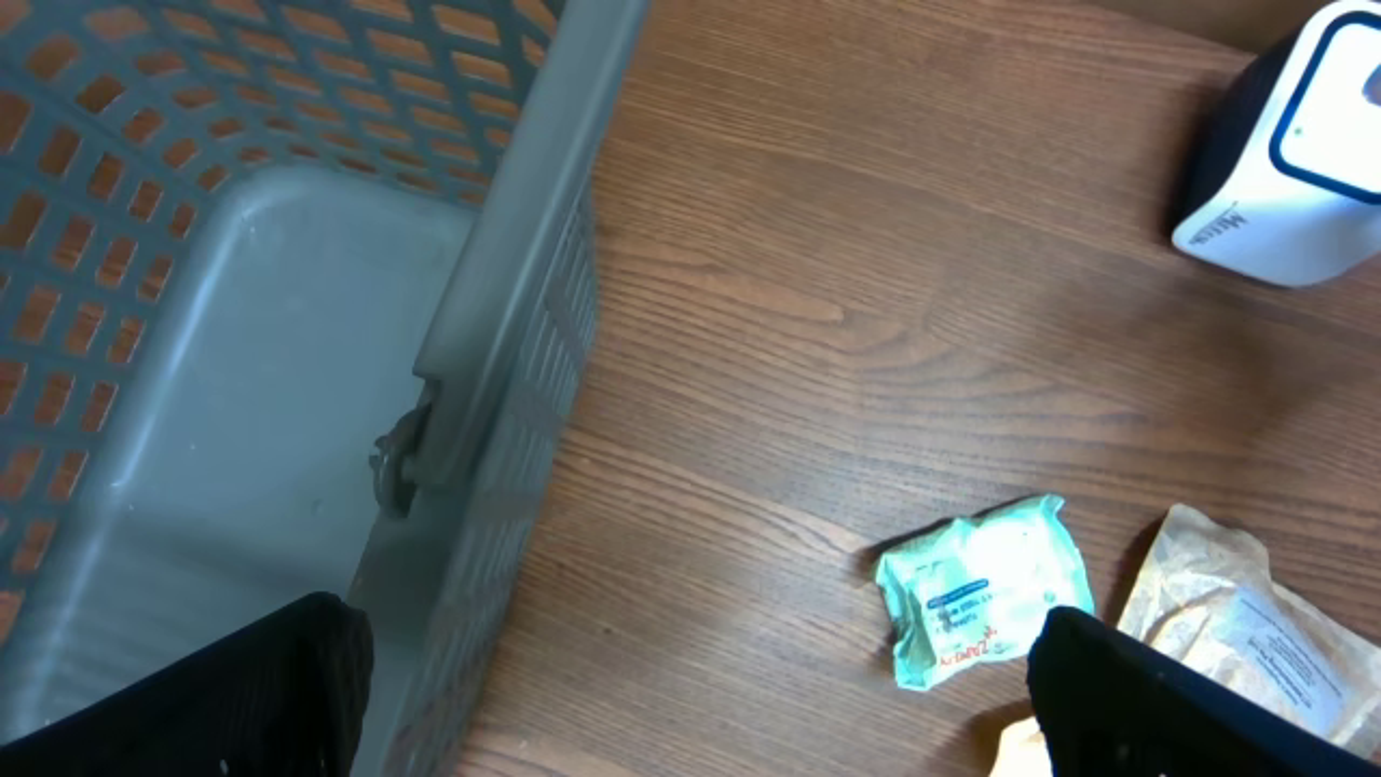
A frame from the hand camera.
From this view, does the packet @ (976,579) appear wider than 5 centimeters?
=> yes
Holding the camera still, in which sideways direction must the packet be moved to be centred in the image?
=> left
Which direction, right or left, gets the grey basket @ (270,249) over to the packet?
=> right
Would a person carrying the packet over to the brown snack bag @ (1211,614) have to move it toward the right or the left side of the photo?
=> right
